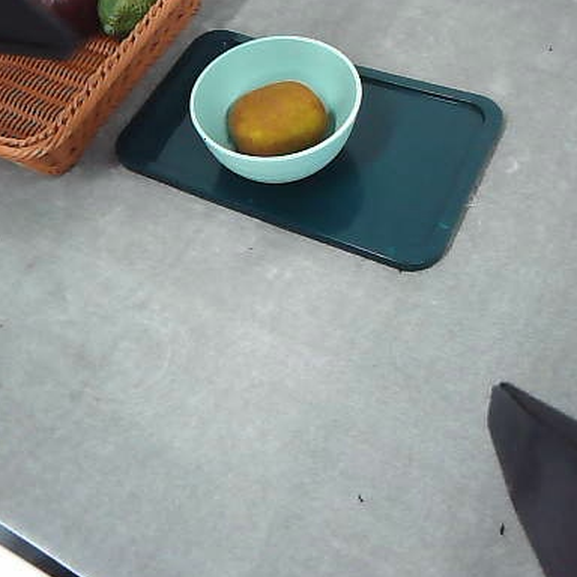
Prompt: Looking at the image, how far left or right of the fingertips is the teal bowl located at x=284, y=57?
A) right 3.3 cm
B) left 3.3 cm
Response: A)

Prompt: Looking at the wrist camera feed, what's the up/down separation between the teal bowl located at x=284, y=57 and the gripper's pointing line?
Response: up 1.9 cm

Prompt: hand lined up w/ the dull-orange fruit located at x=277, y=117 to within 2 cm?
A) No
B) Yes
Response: A)

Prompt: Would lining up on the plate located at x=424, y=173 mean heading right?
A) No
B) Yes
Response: B)

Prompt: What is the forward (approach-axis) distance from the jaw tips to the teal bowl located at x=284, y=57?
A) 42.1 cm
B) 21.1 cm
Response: A)

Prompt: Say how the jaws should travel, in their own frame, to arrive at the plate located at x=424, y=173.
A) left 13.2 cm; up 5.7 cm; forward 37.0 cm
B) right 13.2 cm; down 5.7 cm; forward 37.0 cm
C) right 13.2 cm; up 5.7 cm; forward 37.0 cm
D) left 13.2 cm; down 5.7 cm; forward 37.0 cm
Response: B)

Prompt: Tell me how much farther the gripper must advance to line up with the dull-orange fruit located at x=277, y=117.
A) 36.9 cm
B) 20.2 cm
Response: A)

